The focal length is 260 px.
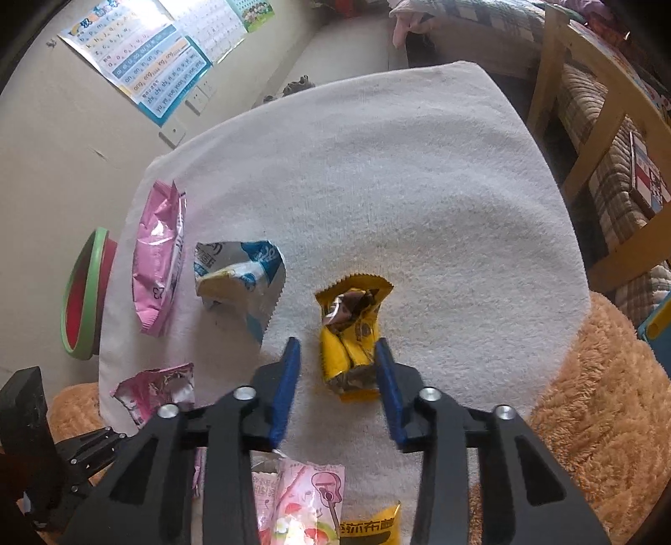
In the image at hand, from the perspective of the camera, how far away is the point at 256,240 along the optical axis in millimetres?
197

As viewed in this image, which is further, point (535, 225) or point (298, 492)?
point (535, 225)

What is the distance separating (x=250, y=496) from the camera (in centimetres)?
4.4

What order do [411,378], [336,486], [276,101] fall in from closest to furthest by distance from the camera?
[411,378]
[336,486]
[276,101]

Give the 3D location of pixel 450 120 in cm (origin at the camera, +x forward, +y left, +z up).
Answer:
(17.5, -9.9, 14.1)

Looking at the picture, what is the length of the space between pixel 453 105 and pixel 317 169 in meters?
0.144

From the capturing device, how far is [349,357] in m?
0.118

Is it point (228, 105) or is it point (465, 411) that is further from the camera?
point (228, 105)

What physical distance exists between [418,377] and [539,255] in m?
0.119

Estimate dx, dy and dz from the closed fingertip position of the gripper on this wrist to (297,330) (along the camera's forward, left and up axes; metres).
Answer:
(0.036, 0.026, 0.006)

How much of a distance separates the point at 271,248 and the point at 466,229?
0.403ft

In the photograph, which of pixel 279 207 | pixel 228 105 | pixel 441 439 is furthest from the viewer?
pixel 228 105

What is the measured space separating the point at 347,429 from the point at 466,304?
10.2 cm

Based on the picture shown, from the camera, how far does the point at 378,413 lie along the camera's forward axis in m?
0.134

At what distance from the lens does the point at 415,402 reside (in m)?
0.075

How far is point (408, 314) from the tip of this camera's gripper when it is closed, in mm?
48

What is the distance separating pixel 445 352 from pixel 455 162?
136mm

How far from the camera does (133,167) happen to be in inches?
20.34

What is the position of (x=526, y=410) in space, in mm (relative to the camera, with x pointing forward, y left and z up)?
(105, -110, -74)

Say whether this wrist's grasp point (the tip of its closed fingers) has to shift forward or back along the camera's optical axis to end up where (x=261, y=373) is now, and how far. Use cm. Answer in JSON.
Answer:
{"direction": "back", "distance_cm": 3.7}

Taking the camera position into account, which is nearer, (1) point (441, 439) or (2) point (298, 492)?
(1) point (441, 439)

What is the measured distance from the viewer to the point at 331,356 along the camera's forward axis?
119mm

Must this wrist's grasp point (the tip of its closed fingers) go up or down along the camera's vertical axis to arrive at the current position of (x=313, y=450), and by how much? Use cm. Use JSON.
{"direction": "down", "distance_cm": 7.0}

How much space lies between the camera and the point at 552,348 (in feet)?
0.361

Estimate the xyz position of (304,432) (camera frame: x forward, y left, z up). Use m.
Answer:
(0.143, 0.020, -0.095)

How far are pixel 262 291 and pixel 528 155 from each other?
22.4cm

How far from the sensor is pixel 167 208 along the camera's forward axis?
0.209 meters
